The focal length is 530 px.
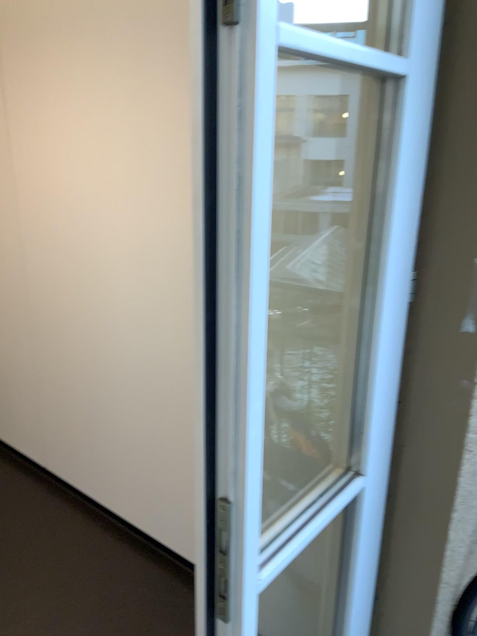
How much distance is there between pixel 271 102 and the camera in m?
0.63

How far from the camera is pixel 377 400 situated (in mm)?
1132

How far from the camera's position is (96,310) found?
2025 millimetres

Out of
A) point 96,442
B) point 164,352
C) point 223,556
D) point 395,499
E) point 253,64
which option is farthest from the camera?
point 96,442

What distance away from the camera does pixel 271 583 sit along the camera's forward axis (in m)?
1.67

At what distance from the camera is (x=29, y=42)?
190 cm

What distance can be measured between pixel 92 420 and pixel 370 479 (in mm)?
1384

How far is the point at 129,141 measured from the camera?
1703 mm

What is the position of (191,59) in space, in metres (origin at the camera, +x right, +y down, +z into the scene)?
(-0.05, -0.29, 0.60)

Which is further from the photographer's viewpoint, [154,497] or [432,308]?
[154,497]

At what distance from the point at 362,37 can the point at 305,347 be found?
0.74m

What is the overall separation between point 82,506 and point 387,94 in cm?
222

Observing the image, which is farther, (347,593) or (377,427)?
(347,593)

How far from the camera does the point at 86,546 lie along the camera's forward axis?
219cm

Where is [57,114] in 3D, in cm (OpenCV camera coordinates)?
(-64, -70, 189)

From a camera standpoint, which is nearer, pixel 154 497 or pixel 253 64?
pixel 253 64

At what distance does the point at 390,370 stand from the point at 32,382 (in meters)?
1.89

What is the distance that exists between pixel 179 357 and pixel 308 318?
574mm

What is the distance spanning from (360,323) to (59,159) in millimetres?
1400

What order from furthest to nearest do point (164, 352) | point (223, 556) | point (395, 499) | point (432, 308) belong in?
point (164, 352) → point (395, 499) → point (432, 308) → point (223, 556)

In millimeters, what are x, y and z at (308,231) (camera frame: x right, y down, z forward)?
(175, -198, 1315)

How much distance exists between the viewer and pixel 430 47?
88 cm

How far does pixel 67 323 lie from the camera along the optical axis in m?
2.17
